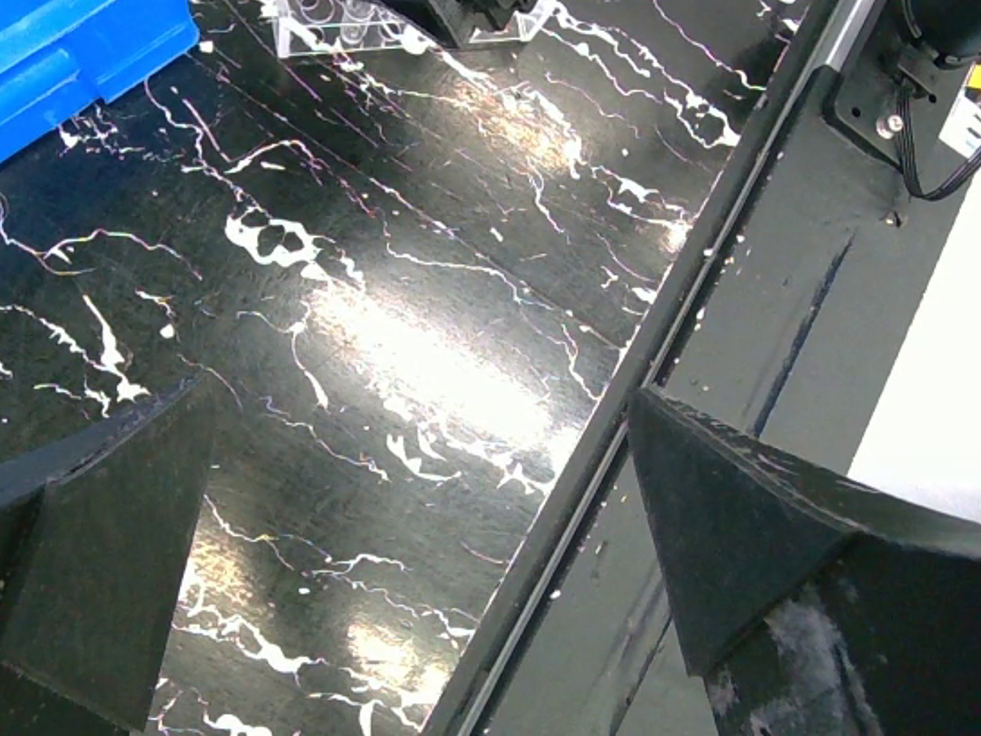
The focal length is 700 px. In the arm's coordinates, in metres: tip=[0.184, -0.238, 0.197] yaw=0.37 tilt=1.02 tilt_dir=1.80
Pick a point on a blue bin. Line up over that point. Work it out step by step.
Blue bin: at (58, 26)
Going straight down, the gripper lands at: (341, 404)
Offset right in the image ≈ -0.109 m
Offset up in the image ≈ 0.126 m
Image right, in the arm's axes = (cos(yaw), sin(yaw)) = (cos(0.37), sin(0.37)) = (0.932, 0.362)
Image up, in the arm's axes = (-sin(yaw), cos(yaw)) = (-0.362, 0.932)
Move = offset right · image right + offset up · image up = -0.109 · (0.932, 0.362) + 0.126 · (-0.362, 0.932) = (-0.147, 0.078) m
Goal = tip + move = (0.184, -0.238) + (-0.147, 0.078) = (0.037, -0.160) m
Length of the move = √((-0.147)² + 0.078²) = 0.166 m
Lined up before moving (within 0.02 m)? 0.166 ≥ 0.02, so no
